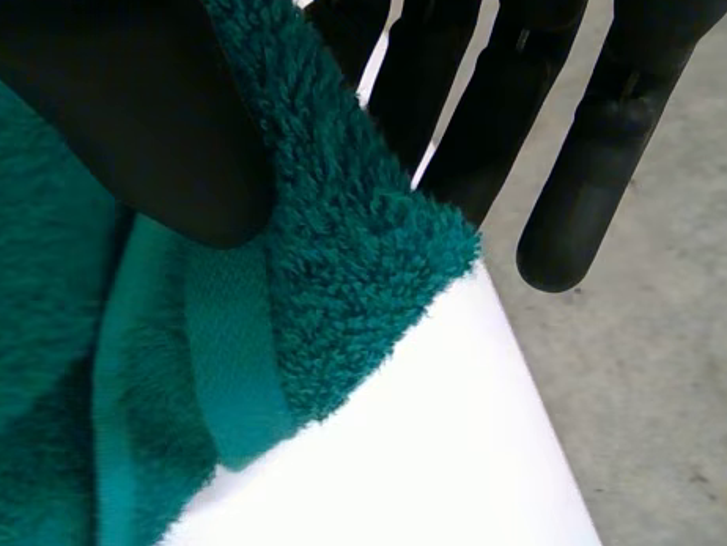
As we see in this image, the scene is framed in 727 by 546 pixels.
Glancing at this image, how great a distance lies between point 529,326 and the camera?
64.5 cm

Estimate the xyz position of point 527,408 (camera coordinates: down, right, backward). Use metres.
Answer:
(0.129, 0.157, -0.592)

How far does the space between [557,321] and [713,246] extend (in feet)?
0.519

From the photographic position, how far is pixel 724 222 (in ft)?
1.847

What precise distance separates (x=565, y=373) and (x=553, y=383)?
0.63 inches

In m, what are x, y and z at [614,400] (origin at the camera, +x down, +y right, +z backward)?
(0.124, 0.244, -0.602)

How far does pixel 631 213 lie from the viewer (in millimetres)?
601

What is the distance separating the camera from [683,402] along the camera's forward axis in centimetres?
57.2

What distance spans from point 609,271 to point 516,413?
0.172m

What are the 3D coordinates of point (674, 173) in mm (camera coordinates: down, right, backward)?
(-94, 294, -585)

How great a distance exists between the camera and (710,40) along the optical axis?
0.573m

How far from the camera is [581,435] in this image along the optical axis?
61.5cm

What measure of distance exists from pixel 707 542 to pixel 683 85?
42.2 centimetres

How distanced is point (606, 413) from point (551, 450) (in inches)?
2.61

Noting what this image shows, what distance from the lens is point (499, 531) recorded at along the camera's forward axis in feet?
1.383

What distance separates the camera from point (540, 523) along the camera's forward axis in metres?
0.495

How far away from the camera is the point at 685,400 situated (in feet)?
1.878

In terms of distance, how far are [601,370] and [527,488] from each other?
0.164 meters
